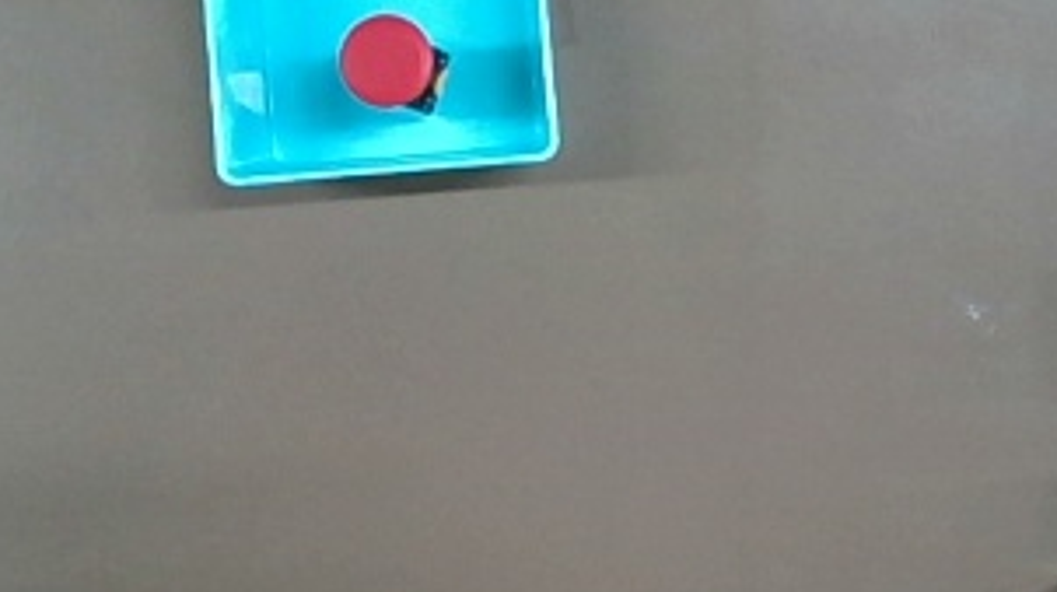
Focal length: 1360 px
Q1. Do you know how wide the red button located at (383, 54) is (meters)? Round it. Answer in JSON.
A1. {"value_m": 0.04}

Q2. Please tell me the depth of the red button located at (383, 54) as seen from the camera. Give it in meters. Round it. Answer in JSON.
A2. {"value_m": 0.56}

